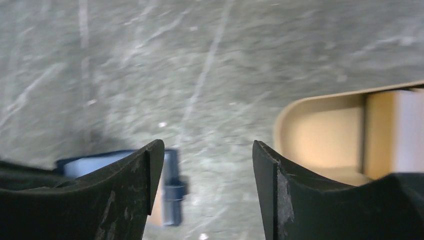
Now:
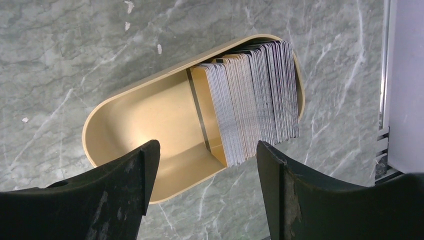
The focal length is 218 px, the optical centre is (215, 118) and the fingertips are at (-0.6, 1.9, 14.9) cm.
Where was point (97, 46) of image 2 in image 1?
[297, 67]
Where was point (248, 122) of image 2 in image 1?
out of view
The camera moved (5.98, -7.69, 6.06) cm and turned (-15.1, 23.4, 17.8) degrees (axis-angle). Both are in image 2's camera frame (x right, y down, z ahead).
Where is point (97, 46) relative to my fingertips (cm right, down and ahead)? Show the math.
Same point in image 1: (297, 67)
Lens distortion: small
Without the rotation = (297, 67) rotated by (15.1, -23.4, -17.8) degrees = (179, -5)
Shift in x = 179 - 97 = 82 px
Pixels from centre = 179 - 215 = -36 px
Depth = (focal length * move right - pixels from centre * move ahead) / shift = (218 * 5.98 - (-36) * 6.06) / 82 = (1303.64 - (-218.16)) / 82 = 1521.8 / 82 = 18.6 cm
Right of the camera: about -10.3 cm
Down from the camera: about -6.2 cm
Offset = (right, down, depth) - fingertips = (-10.3, -6.2, 18.6) - (-0.6, 1.9, 14.9) = (-9.7, -8.1, 3.7) cm
Would closing now pinch that exact spot? no
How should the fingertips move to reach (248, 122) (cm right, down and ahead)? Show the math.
Same point in image 1: out of view, so can't triangulate
Estimated depth: about 17.6 cm
Right of the camera = (x - centre x) * depth / focal length = (248 - 215) * 17.6 / 218 = 2.7 cm
Down from the camera = (y - centre y) * depth / focal length = (122 - 118) * 17.6 / 218 = 0.3 cm
Offset = (right, down, depth) - fingertips = (2.7, 0.3, 17.6) - (-0.6, 1.9, 14.9) = (3.3, -1.6, 2.7) cm
Would closing now pinch that exact spot? no
